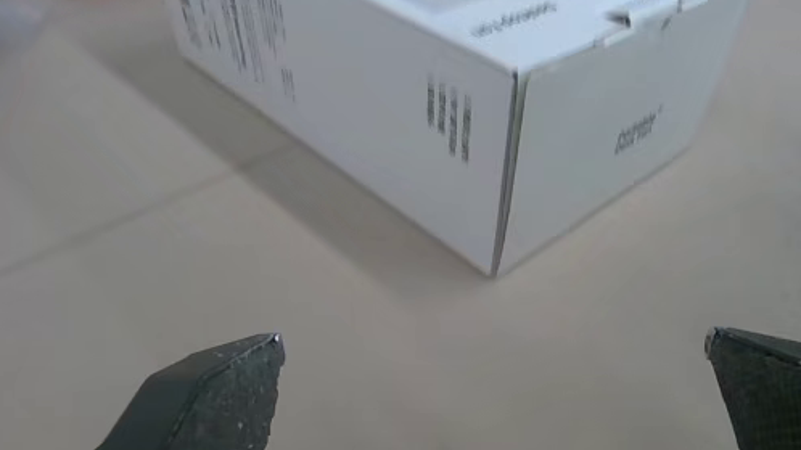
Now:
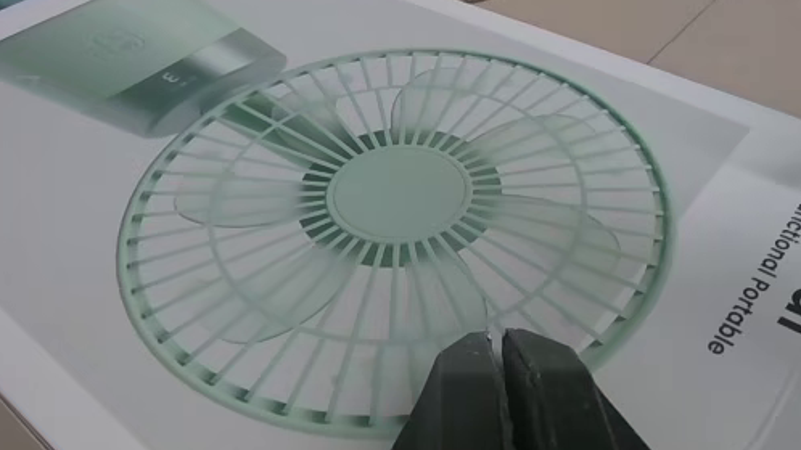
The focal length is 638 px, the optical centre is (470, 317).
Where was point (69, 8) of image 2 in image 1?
out of view
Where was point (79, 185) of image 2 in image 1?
out of view
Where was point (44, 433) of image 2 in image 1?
out of view
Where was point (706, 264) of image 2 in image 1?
out of view
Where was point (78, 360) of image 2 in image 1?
out of view
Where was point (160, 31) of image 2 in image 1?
out of view
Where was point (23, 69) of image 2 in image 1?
out of view
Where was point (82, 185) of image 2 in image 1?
out of view
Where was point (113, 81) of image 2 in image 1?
out of view
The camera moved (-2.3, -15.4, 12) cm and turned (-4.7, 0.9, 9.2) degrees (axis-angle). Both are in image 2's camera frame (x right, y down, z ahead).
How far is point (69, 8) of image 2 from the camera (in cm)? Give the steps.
Same point in image 1: out of view, so can't triangulate
Depth ≈ 17.9 cm
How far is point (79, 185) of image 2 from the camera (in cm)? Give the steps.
Same point in image 1: out of view, so can't triangulate
Depth ≈ 13.3 cm
